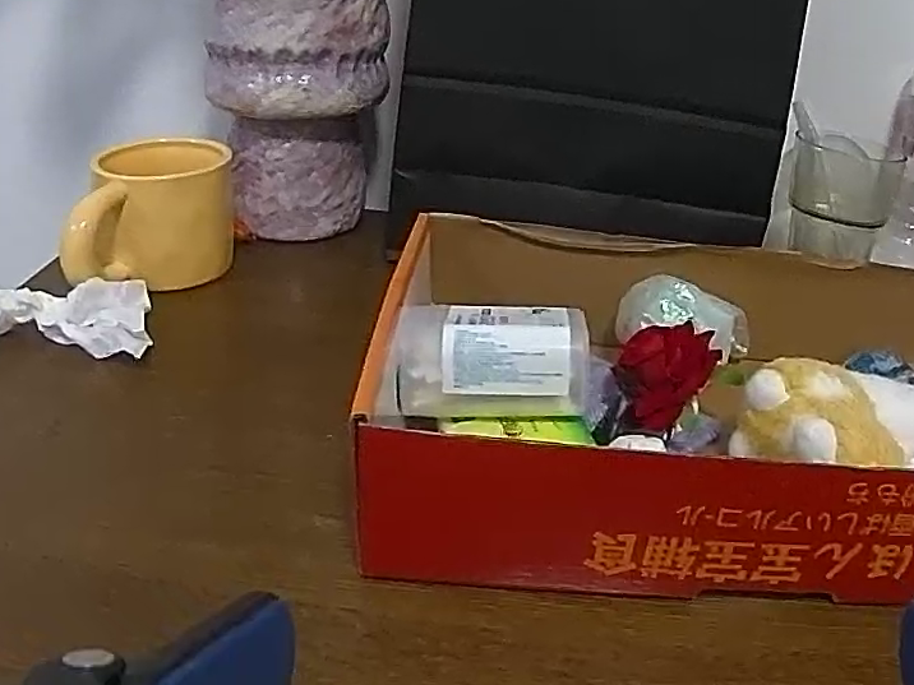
- Suppose this picture is shown in an ordinary, unmirrored preview. Does the white labelled bottle at pixel (x=492, y=352) appear on the left or right side of the red rose at pixel (x=666, y=369)?
- Left
- If y coordinates were measured upward from the bottom edge of the photo, which of the plush toy at pixel (x=840, y=411) or the yellow mug at pixel (x=157, y=213) would have the larger y?
- The yellow mug
- With x set to the yellow mug at pixel (x=157, y=213)'s center column, would img[:, x:] contain the plush toy at pixel (x=840, y=411)'s center?
- Yes
- Which direction, left or right as seen in the image, should the plush toy at pixel (x=840, y=411) be nudged to get it farther from the yellow mug at pixel (x=157, y=213)?
- Right
- Is the left half of the image free of the crumpled tissue at pixel (x=67, y=318)?
- No
- Would panning the wrist camera slightly left bring the red rose at pixel (x=666, y=369) nearer the image centre?
- No
